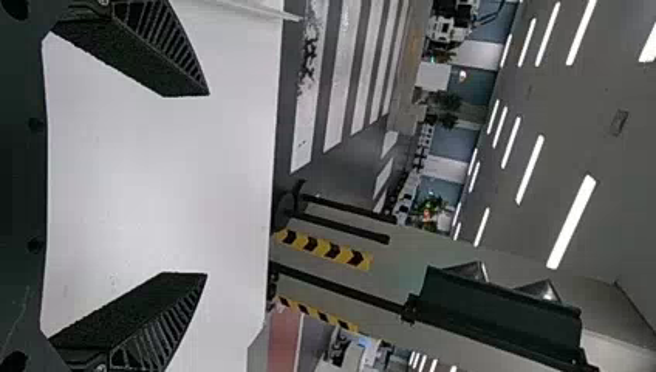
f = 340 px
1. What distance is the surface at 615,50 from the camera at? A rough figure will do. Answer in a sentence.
From the lens, the surface at 615,50 is about 3.8 meters away.
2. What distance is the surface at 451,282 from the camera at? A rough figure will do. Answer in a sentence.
From the lens, the surface at 451,282 is about 1.7 meters away.
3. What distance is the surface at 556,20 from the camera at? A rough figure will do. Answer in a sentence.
From the lens, the surface at 556,20 is about 6.7 meters away.
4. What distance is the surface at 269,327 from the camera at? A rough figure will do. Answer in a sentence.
From the lens, the surface at 269,327 is about 3.2 meters away.
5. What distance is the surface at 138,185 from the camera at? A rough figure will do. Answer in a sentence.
From the lens, the surface at 138,185 is about 0.4 meters away.
